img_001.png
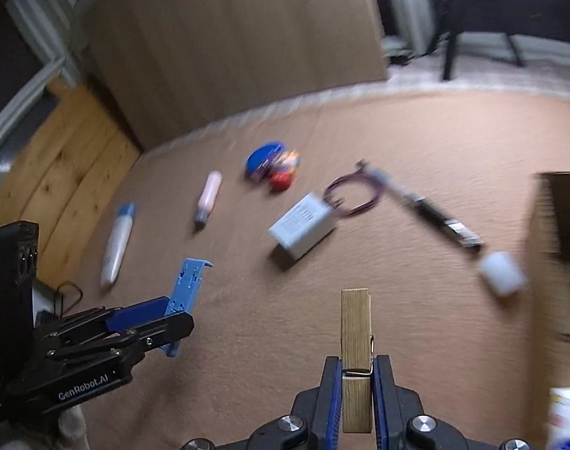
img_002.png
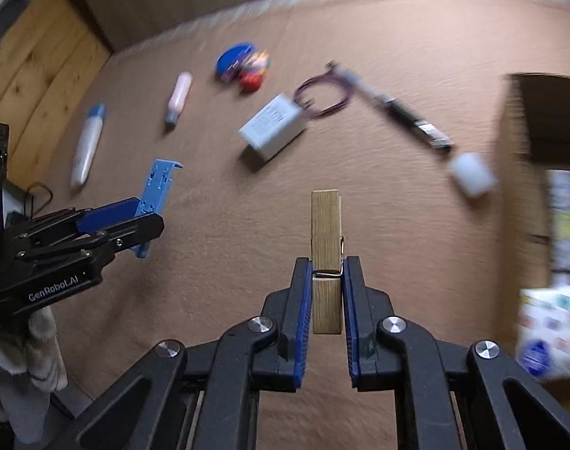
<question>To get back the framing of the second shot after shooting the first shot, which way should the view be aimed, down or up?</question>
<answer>down</answer>
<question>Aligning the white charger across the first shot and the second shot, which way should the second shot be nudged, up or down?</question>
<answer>down</answer>
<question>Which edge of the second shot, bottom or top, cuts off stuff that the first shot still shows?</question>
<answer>top</answer>
